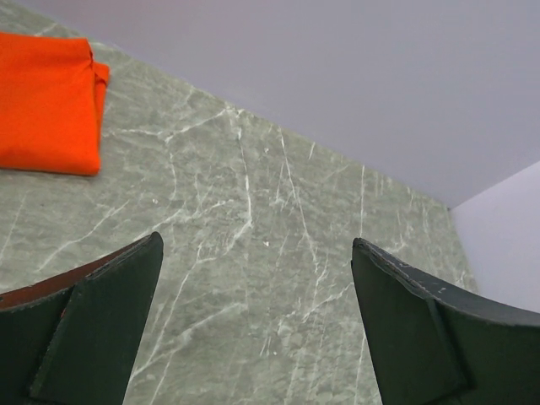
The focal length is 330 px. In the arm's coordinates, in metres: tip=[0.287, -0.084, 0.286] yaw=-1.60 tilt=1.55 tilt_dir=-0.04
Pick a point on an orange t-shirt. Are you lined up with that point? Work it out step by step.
Orange t-shirt: pixel (53, 84)
Spot straight below the gripper: (119, 362)
Gap right in the picture ≈ -0.174 m
Gap up in the picture ≈ 0.292 m
Picture right, in the arm's axes = (cos(yaw), sin(yaw)) = (cos(-1.60), sin(-1.60)) = (-0.029, -1.000)
Picture up, in the arm's axes = (-sin(yaw), cos(yaw)) = (1.000, -0.029)
Move = gap right × picture right + gap up × picture up = -0.174 × (-0.029, -1.000) + 0.292 × (1.000, -0.029) = (0.297, 0.166) m
Goal = tip + move = (0.287, -0.084) + (0.297, 0.166) = (0.584, 0.082) m
Length of the move = √(0.297² + 0.166²) = 0.340 m
Lined up (within 0.02 m)? 0.340 ≥ 0.02, so no
